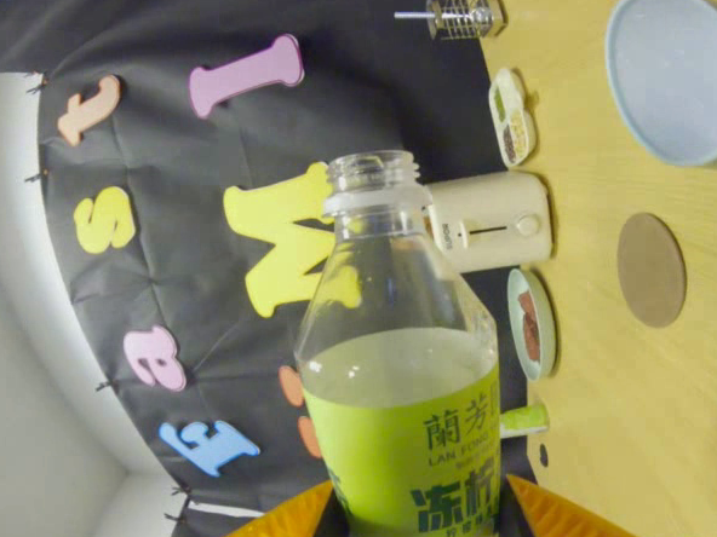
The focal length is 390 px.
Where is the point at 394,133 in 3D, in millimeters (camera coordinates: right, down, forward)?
(62, -318, 753)

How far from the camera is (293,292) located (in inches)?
35.34

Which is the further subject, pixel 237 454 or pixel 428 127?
pixel 237 454

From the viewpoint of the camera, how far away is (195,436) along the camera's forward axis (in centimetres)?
108.7

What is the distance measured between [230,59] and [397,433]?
37.57 inches

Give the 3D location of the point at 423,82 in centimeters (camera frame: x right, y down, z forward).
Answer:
(11.2, -44.3, 70.8)

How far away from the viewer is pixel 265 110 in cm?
77.6

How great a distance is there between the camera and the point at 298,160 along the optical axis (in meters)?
0.801

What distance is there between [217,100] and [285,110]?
0.180 metres

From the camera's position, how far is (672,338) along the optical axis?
0.802 ft

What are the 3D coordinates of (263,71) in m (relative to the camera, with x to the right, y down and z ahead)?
(-0.231, -0.508, 0.748)

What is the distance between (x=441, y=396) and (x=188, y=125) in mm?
946

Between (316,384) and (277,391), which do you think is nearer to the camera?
(316,384)

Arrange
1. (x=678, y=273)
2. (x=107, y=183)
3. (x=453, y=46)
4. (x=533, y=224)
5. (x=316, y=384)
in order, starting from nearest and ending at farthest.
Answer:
(x=316, y=384), (x=678, y=273), (x=533, y=224), (x=453, y=46), (x=107, y=183)

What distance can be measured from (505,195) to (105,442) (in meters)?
1.825

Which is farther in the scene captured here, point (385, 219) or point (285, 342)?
point (285, 342)

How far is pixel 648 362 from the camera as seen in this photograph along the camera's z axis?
29.3 centimetres

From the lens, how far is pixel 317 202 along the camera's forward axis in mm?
826

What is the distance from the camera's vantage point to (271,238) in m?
0.866

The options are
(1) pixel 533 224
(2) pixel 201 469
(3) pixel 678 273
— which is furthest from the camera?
(2) pixel 201 469

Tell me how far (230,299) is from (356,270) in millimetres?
879

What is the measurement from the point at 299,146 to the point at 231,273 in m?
0.369

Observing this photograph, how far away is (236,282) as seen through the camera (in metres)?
0.908
